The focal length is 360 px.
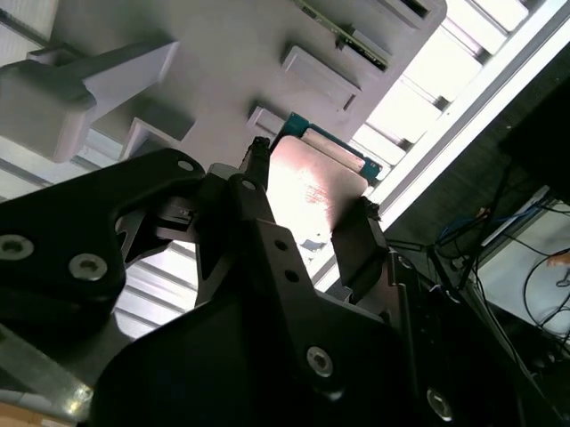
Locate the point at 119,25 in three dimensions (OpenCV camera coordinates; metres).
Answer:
(-0.110, -0.126, 0.236)

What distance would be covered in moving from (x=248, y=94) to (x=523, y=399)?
0.234m

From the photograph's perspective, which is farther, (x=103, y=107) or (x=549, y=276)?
(x=549, y=276)

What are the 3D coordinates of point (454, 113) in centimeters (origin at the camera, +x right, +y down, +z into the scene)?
(13.0, -7.5, 26.7)

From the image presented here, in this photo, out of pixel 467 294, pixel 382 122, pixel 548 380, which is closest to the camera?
pixel 382 122

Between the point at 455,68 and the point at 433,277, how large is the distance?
1.114 metres

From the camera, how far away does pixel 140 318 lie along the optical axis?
0.401 metres

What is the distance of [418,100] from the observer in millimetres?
263

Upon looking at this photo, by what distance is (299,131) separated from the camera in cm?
13.7

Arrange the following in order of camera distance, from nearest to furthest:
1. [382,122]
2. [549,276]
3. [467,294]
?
[382,122] < [467,294] < [549,276]

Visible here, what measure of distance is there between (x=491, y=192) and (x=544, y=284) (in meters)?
0.403

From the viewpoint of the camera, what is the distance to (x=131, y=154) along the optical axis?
252 millimetres

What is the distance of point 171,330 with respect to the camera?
2.53 inches

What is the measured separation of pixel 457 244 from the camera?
4.225 feet

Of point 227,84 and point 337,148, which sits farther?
point 227,84

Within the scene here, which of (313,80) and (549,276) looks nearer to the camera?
(313,80)

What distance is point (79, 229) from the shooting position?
7.0 centimetres

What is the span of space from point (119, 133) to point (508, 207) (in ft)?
4.274

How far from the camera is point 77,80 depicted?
135mm

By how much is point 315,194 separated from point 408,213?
4.033 ft

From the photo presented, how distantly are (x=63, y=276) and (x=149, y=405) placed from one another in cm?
2.7

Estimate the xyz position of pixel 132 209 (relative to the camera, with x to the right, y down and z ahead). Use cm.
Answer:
(-3.6, -0.1, 8.4)

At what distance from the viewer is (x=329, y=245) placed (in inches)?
13.30
